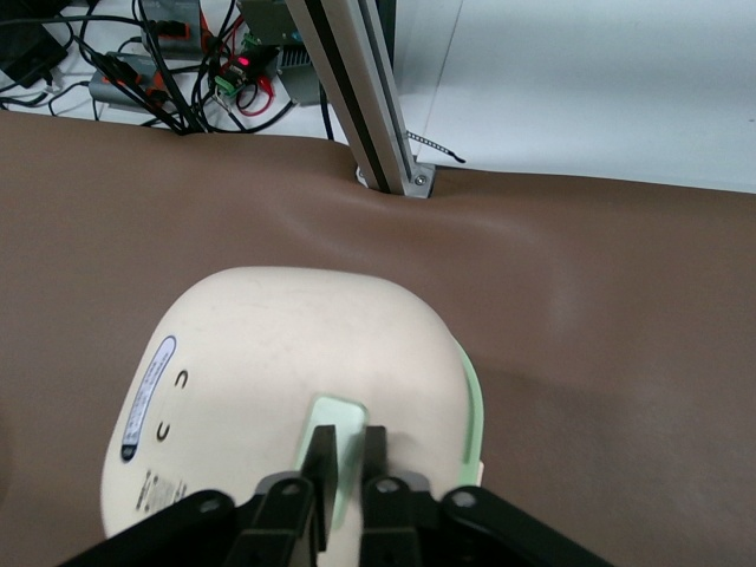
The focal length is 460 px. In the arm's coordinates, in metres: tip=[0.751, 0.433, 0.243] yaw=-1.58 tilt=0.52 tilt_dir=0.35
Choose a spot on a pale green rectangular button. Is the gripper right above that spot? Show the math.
Pale green rectangular button: pixel (337, 416)
Where the gripper would land: (361, 441)
Offset right in the picture ≈ -0.010 m
Offset up in the picture ≈ 0.010 m
Picture right, in the arm's axes = (cos(yaw), sin(yaw)) = (cos(-1.58), sin(-1.58)) = (-0.009, -1.000)
Picture up, in the arm's axes = (-sin(yaw), cos(yaw)) = (1.000, -0.009)
Move = offset right × picture right + offset up × picture up = -0.010 × (-0.009, -1.000) + 0.010 × (1.000, -0.009) = (0.010, 0.010) m
Target = tip + move = (0.751, 0.433) + (0.010, 0.010) = (0.761, 0.443) m
Distance to move = √(0.010² + 0.010²) = 0.014 m
Lined up (within 0.02 m)? 0.014 < 0.02, so yes
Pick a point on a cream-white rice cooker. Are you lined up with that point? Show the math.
Cream-white rice cooker: pixel (273, 356)
Where the gripper would land: (361, 441)
Offset right in the picture ≈ -0.038 m
Offset up in the picture ≈ 0.035 m
Picture right, in the arm's axes = (cos(yaw), sin(yaw)) = (cos(-1.58), sin(-1.58)) = (-0.009, -1.000)
Picture up, in the arm's axes = (-sin(yaw), cos(yaw)) = (1.000, -0.009)
Move = offset right × picture right + offset up × picture up = -0.038 × (-0.009, -1.000) + 0.035 × (1.000, -0.009) = (0.035, 0.038) m
Target = tip + move = (0.751, 0.433) + (0.035, 0.038) = (0.786, 0.471) m
Distance to move = √(0.035² + 0.038²) = 0.052 m
Lined up (within 0.02 m)? 0.052 ≥ 0.02, so no
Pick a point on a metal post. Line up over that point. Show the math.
Metal post: pixel (367, 96)
Where the gripper would land: (361, 441)
Offset right in the picture ≈ -0.017 m
Offset up in the picture ≈ 0.235 m
Picture right, in the arm's axes = (cos(yaw), sin(yaw)) = (cos(-1.58), sin(-1.58)) = (-0.009, -1.000)
Picture up, in the arm's axes = (-sin(yaw), cos(yaw)) = (1.000, -0.009)
Move = offset right × picture right + offset up × picture up = -0.017 × (-0.009, -1.000) + 0.235 × (1.000, -0.009) = (0.235, 0.015) m
Target = tip + move = (0.751, 0.433) + (0.235, 0.015) = (0.986, 0.448) m
Distance to move = √(0.235² + 0.015²) = 0.235 m
Already lined up (within 0.02 m)? 0.235 ≥ 0.02, so no
